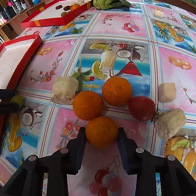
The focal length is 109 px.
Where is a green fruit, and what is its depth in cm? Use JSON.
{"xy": [19, 98], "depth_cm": 14.7}
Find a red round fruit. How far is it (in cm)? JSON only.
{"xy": [141, 107], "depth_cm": 11.1}
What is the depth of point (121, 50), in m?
0.175
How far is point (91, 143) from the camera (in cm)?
10.7
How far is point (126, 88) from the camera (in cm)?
11.8
